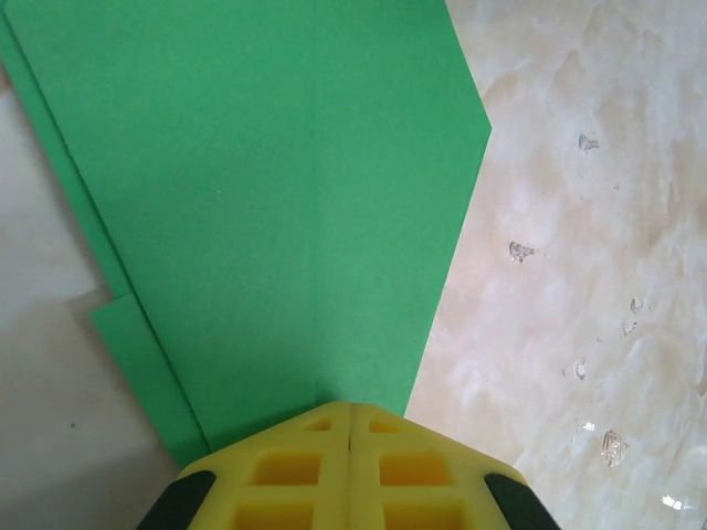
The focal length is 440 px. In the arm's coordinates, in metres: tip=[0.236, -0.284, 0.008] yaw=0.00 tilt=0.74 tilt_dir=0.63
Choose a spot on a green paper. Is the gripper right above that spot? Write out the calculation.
Green paper: at (122, 322)
Going straight down, the gripper lands at: (343, 423)
Offset right in the picture ~ -0.043 m
Offset up in the picture ~ 0.027 m
Picture right, in the arm's axes = (cos(yaw), sin(yaw)) = (cos(0.00), sin(0.00)) = (1.000, 0.000)
Picture up, in the arm's axes = (-sin(yaw), cos(yaw)) = (0.000, 1.000)
Move = offset right * picture right + offset up * picture up = -0.043 * (1.000, 0.000) + 0.027 * (0.000, 1.000) = (-0.043, 0.027) m
Goal = tip + move = (0.236, -0.284) + (-0.043, 0.027) = (0.193, -0.257) m
Length of the move = sqrt((-0.043)**2 + 0.027**2) = 0.051 m
Lined up (within 0.02 m)? 0.051 >= 0.02, so no
